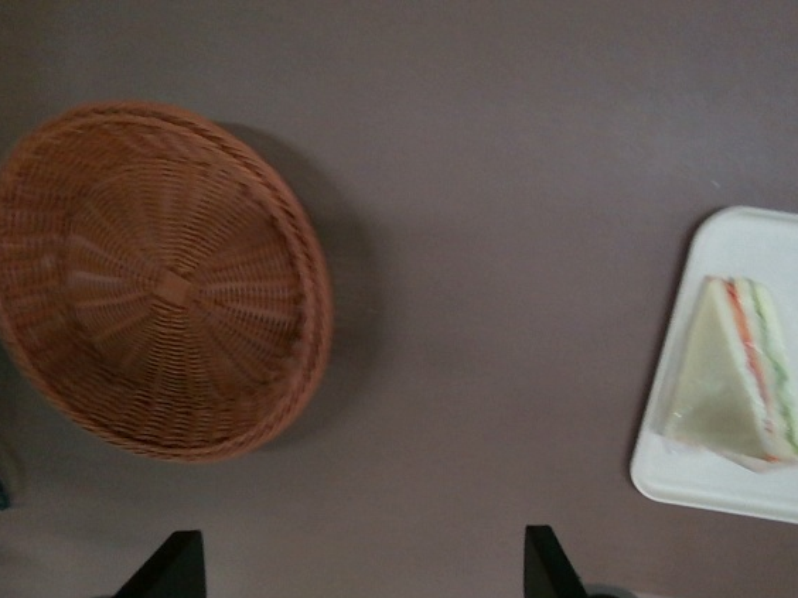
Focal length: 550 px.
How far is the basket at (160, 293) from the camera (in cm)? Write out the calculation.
Actual size ≈ 28.9 cm
Edge pixels: (159, 105), (159, 457)
Size in pixels = 457 − 105 = 352 px
Distance = focal length × actual size / size in pixels = 550 × 28.9 / 352 = 45.2 cm
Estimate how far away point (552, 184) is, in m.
0.434
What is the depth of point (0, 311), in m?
0.454
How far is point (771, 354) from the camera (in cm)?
45.8
